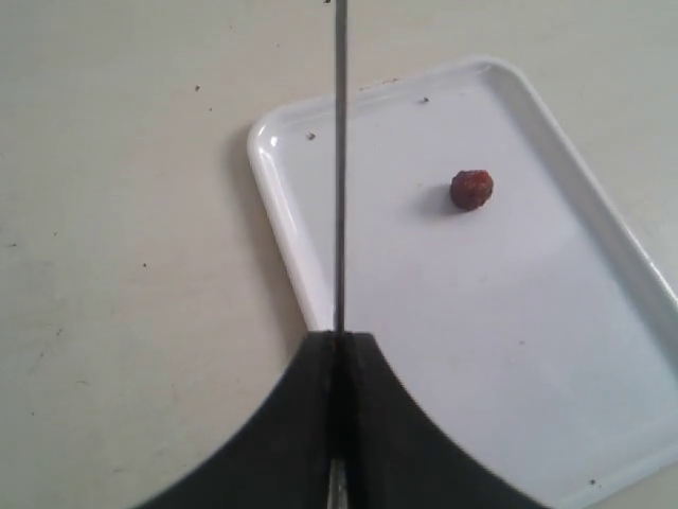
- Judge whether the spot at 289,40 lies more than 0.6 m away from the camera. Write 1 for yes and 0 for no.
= 0
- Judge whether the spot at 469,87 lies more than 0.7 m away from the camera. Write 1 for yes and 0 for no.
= 0
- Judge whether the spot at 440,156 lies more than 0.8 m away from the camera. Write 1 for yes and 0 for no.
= 0
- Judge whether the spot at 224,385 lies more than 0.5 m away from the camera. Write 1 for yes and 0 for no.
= 0
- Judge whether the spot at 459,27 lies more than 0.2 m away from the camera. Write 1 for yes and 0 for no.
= 1
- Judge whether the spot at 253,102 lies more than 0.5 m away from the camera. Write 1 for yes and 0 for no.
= 0
